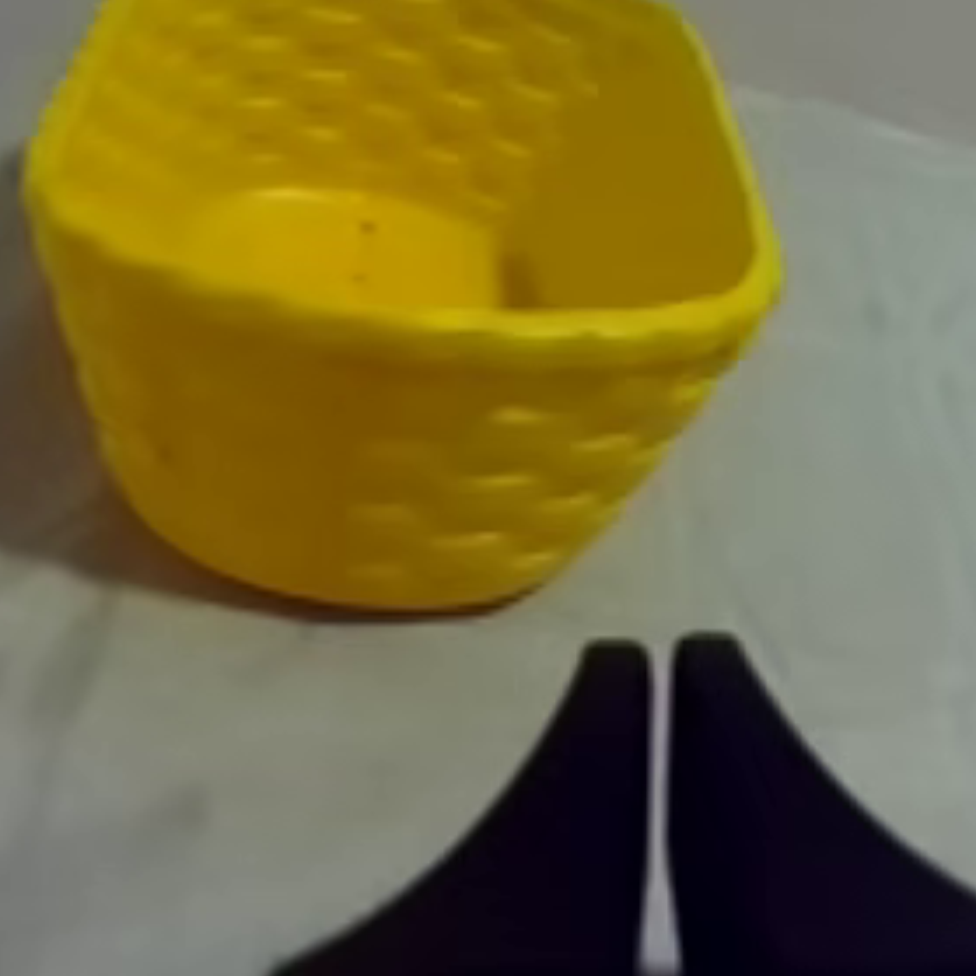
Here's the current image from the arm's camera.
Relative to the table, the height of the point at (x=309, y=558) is three centimetres.
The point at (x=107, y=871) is zero centimetres above the table.
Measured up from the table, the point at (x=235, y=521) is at four centimetres.
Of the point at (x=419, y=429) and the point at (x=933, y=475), the point at (x=933, y=475) is lower.
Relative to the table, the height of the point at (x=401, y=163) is two centimetres.
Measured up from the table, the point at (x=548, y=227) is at two centimetres.
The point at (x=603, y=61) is eight centimetres above the table.
